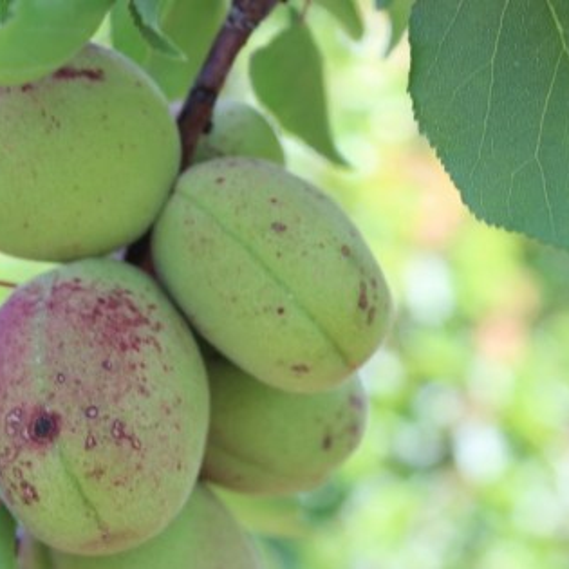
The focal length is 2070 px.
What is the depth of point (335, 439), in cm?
35.9
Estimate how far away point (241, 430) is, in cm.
35.1
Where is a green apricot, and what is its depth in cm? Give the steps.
Position in the image: (91, 407)
Edge pixels: (76, 262), (102, 551)
Apparent size = √((102 - 76)² + (551 - 262)²) = 290 px
Physical size ≈ 4.4 cm
Distance from the camera = focal length · physical size / apparent size = 2070 · 4.4 / 290 = 31.4 cm
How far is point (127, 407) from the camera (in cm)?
31.4
